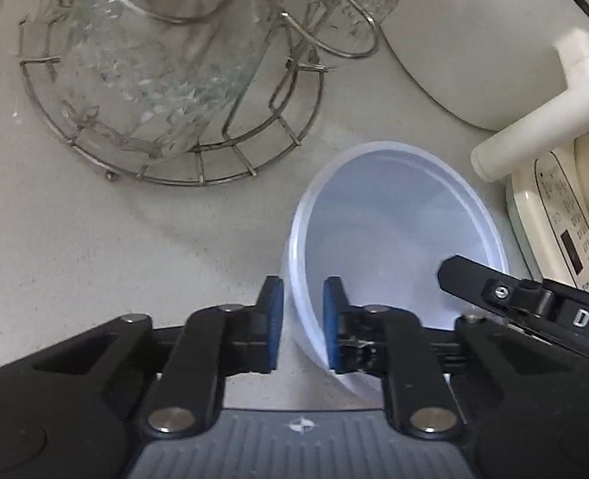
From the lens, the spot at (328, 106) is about 25 cm away.
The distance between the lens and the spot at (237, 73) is 14 cm.
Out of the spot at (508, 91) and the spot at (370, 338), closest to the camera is the spot at (370, 338).
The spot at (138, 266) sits 18 cm from the camera.
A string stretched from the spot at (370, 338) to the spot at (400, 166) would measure 11 cm.
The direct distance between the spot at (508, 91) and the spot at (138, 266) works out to 24 cm.
